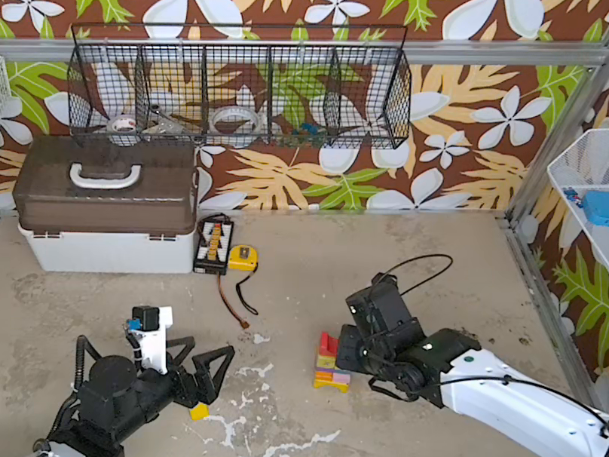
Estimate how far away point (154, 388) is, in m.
0.733
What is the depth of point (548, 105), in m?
1.056
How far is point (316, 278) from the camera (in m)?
1.111
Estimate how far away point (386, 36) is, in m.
0.939
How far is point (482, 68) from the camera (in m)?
0.995
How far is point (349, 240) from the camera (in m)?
1.185
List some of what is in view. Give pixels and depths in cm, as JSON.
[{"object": "yellow tape measure", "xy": [243, 256], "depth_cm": 112.7}, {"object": "blue object in basket", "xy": [603, 207], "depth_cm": 87.1}, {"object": "black charging board yellow connectors", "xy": [215, 232], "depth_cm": 117.3}, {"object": "brown lid white toolbox", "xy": [94, 206], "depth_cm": 97.3}]
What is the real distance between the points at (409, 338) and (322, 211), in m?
0.624
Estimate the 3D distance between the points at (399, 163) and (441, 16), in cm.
32.1
